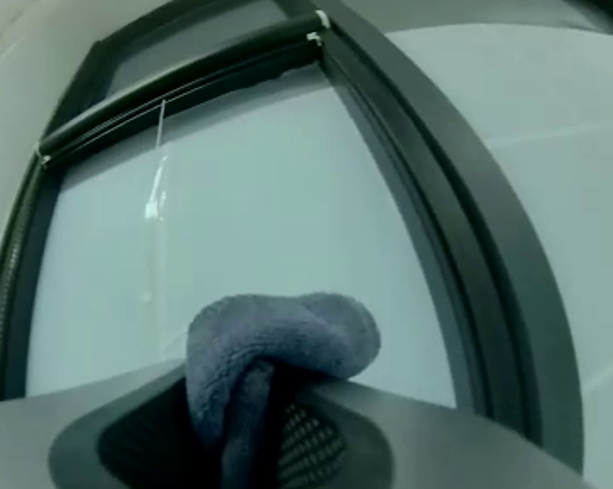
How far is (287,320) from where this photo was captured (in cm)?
8.5

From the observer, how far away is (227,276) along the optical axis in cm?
37.1

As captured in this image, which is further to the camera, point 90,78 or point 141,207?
point 90,78

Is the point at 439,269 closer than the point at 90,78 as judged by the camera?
Yes

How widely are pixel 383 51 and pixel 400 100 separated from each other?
12.3 cm

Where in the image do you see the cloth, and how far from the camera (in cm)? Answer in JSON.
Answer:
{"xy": [273, 347], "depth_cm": 8.2}

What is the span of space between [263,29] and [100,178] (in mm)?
531

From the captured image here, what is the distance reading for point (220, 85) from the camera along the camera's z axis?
496 millimetres

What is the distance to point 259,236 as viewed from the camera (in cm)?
38.9

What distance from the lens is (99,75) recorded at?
792 millimetres

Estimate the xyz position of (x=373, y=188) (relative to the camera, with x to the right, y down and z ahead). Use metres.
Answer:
(0.102, -0.082, 0.392)

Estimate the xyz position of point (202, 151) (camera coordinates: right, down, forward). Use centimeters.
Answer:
(-20.3, -19.3, 47.0)

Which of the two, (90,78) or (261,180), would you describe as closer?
(261,180)

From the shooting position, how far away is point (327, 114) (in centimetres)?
45.8

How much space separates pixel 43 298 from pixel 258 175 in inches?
22.96

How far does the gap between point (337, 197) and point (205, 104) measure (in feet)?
1.322

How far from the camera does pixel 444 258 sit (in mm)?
280

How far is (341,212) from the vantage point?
38.6 centimetres
